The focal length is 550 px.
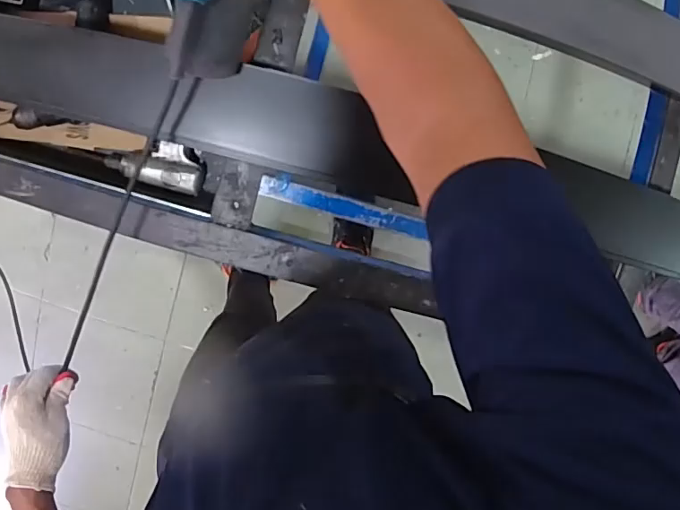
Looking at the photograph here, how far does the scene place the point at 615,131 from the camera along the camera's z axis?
1.472 meters

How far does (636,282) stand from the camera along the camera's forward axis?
2.500ft

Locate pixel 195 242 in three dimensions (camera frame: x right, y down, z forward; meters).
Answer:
(-0.181, -0.015, 0.674)

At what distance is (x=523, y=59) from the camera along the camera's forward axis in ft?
4.655

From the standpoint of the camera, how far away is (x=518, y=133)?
0.299 m

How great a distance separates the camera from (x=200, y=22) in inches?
18.92

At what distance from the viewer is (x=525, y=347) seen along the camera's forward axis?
24.0cm

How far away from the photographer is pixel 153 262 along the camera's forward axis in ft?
4.700

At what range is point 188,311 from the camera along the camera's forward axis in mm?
1465

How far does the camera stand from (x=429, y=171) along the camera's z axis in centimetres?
31.3
